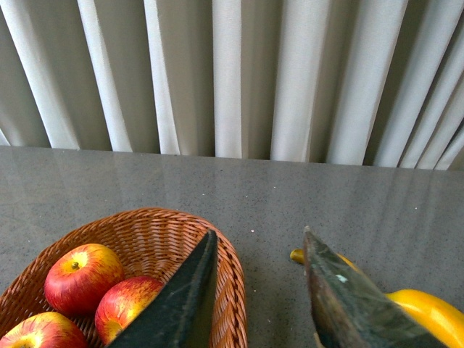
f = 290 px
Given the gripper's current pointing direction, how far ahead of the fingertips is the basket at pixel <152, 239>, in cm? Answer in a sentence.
The remaining forward travel before the fingers are even with the basket at pixel <152, 239> is 22.6 cm.

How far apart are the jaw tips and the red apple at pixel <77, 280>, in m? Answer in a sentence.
The gap from the gripper tips to the red apple at pixel <77, 280> is around 0.258 m.

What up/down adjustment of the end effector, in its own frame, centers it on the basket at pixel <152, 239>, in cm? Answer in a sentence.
For the arm to point straight at the basket at pixel <152, 239>, its up/down shift in the gripper's frame is 20.4 cm down.

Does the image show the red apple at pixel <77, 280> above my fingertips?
No.

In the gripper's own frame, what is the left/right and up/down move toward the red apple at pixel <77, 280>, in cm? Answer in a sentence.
The sideways and vertical offset from the gripper's axis to the red apple at pixel <77, 280> is 16.2 cm to the left and 16.2 cm down.

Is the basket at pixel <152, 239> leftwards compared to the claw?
yes

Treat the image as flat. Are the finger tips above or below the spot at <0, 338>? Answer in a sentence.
The finger tips appear above the spot at <0, 338> in the image.

